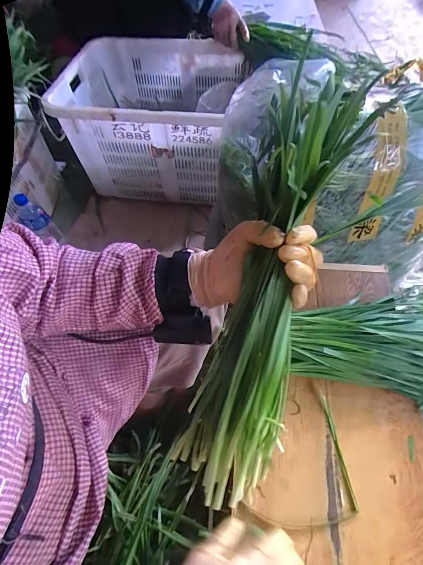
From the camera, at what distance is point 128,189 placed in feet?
3.515

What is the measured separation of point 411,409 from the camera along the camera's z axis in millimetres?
503

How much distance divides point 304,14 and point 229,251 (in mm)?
1263

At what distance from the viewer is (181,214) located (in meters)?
1.118

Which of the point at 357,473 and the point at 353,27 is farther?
the point at 353,27

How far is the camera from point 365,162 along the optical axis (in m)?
0.553

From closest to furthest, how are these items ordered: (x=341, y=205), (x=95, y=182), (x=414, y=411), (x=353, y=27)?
(x=414, y=411) → (x=341, y=205) → (x=95, y=182) → (x=353, y=27)

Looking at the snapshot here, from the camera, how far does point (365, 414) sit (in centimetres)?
50.8

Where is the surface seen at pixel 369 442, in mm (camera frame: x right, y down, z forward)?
(252, 255, 481)

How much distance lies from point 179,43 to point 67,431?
4.002 ft

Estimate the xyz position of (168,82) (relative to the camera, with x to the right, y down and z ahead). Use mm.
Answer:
(-159, -734, 1112)

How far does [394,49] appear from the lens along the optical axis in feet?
5.180

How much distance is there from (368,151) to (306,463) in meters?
0.536

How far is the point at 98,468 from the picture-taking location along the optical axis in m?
0.362

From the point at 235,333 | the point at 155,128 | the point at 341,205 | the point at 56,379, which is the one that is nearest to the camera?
the point at 235,333

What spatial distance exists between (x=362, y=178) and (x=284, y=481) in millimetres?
535

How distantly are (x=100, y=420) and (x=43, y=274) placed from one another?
216mm

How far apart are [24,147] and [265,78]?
730 millimetres

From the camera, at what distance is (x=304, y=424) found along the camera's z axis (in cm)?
49.9

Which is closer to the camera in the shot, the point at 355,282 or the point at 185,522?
the point at 185,522

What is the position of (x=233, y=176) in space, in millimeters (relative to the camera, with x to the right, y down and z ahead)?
(41, -204, 580)

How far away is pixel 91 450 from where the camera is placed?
14.58 inches

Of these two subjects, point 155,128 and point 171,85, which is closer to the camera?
point 155,128
